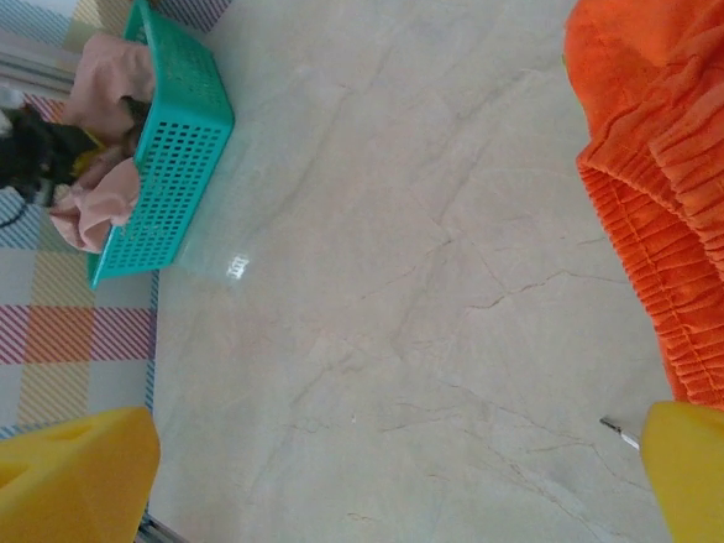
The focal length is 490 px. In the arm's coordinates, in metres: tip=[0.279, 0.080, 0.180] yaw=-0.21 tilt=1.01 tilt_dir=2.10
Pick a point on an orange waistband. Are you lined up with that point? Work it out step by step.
Orange waistband: pixel (704, 197)
Going straight down, the gripper lands at: (688, 386)
Offset right in the image: about 0.040 m
Offset up in the image: about 0.051 m
Image right, in the arm's axes = (cos(yaw), sin(yaw)) = (cos(-0.21), sin(-0.21)) = (0.978, -0.208)
Image up, in the arm's axes = (-sin(yaw), cos(yaw)) = (0.208, 0.978)
Move = offset right * image right + offset up * image up = 0.040 * (0.978, -0.208) + 0.051 * (0.208, 0.978) = (0.050, 0.042) m
Goal = tip + move = (0.279, 0.080) + (0.050, 0.042) = (0.329, 0.122) m
Length of the move = sqrt(0.050^2 + 0.042^2) = 0.065 m
Lined up (within 0.02 m)? 0.065 >= 0.02, so no
